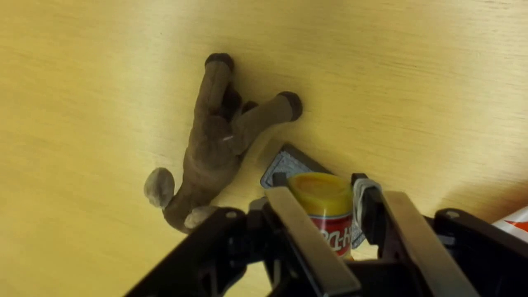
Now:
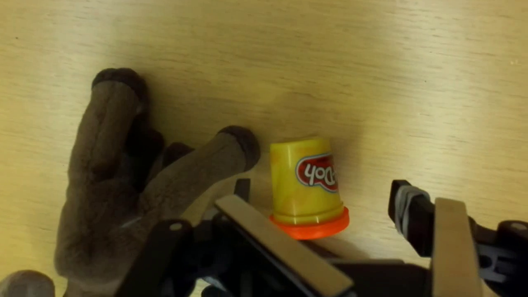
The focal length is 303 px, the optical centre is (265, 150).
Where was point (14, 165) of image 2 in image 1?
[150, 112]
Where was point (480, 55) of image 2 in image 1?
[453, 49]
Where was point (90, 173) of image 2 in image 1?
[207, 110]
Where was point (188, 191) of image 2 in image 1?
[258, 125]
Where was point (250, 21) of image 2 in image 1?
[301, 24]
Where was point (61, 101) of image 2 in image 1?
[182, 73]
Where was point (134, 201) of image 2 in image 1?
[229, 127]
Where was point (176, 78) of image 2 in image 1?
[253, 60]
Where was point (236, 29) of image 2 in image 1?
[292, 30]
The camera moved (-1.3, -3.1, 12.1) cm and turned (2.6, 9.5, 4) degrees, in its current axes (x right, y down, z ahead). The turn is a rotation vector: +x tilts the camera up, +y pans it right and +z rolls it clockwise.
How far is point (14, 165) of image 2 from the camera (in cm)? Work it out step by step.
Match in image 1: (150, 112)
Lens distortion: small
Corrected for the turn = (150, 112) rotated by (-2.6, -9.5, -4) degrees = (87, 134)
Disparity in x = 87 - 14 = 73 px
Pixels from centre = 87 - 265 = -178 px
Depth = (focal length × move right - pixels from centre × move ahead) / disparity = (303 × (-1.3) - (-178) × 12.1) / 73 = (-393.9 - (-2153.8)) / 73 = 1759.9 / 73 = 24.1 cm
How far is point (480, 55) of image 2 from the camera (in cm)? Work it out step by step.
Match in image 1: (453, 49)
Lens distortion: small
Corrected for the turn = (453, 49) rotated by (-2.6, -9.5, -4) degrees = (381, 61)
Disparity in x = 381 - 480 = -99 px
Pixels from centre = 381 - 265 = 116 px
Depth = (focal length × move right - pixels from centre × move ahead) / disparity = (303 × (-1.3) - 116 × 12.1) / (-99) = (-393.9 - 1403.6) / (-99) = -1797.5 / (-99) = 18.2 cm
